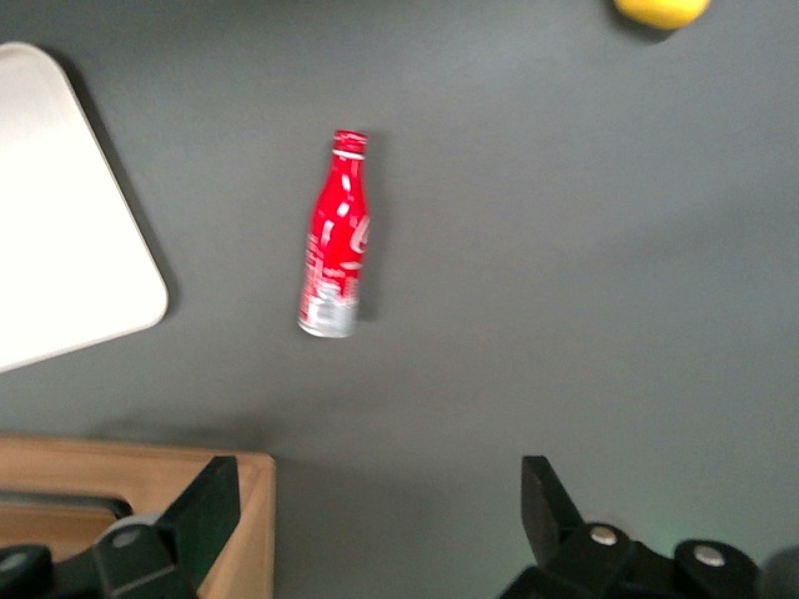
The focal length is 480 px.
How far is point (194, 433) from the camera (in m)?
0.522
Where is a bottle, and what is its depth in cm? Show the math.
Location: (340, 219)
Opposite edges: (323, 335), (352, 132)
Size in the image = √((352 - 323)² + (335 - 132)²) = 205 px
Physical size ≈ 19.0 cm
Distance from the camera = focal length · physical size / size in the image = 480 · 19.0 / 205 = 44.5 cm
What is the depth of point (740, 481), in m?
0.579
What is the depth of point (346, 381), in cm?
51.3
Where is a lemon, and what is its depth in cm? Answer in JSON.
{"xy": [667, 19], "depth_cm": 40.5}
